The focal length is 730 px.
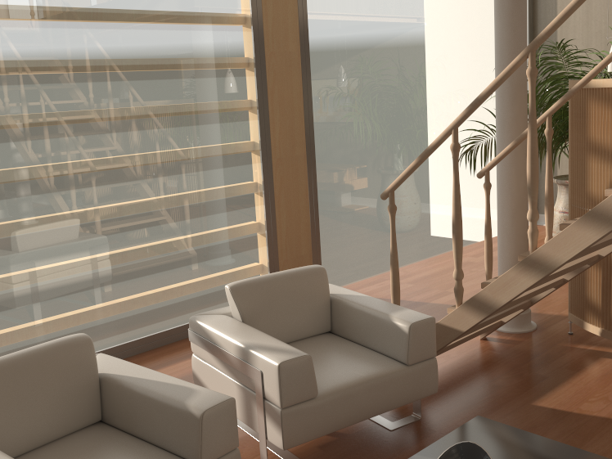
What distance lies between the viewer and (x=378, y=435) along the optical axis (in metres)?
3.55

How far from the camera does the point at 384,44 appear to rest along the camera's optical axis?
627 cm

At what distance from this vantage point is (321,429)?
124 inches

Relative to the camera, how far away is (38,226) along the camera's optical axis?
4323mm

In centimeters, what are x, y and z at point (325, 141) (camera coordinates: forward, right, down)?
(590, 16, -72)

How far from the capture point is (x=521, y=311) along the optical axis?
4473 millimetres

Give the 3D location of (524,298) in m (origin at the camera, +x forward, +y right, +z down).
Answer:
(3.94, 1.19, 0.37)

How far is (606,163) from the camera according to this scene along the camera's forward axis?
13.7ft

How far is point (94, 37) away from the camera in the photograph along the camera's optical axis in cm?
443

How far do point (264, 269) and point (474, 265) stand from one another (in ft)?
7.03

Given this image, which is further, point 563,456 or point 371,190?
point 371,190

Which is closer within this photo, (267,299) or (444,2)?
(267,299)

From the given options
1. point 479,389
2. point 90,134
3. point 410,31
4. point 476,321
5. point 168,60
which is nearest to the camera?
point 476,321

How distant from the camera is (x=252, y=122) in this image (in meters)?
5.34

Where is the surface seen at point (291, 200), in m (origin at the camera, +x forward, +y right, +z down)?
(5.69, -0.11, -0.23)

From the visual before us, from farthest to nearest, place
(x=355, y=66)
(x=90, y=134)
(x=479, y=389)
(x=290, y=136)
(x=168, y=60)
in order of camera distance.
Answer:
(x=355, y=66) → (x=290, y=136) → (x=168, y=60) → (x=90, y=134) → (x=479, y=389)

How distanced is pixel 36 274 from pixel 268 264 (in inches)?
71.2

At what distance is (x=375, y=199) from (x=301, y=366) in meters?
3.51

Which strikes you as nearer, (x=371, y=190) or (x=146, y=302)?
(x=146, y=302)

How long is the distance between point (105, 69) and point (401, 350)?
254 cm

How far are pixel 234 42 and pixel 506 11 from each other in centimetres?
189

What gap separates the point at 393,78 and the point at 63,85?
308 centimetres

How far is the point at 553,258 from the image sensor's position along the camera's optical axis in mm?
3227
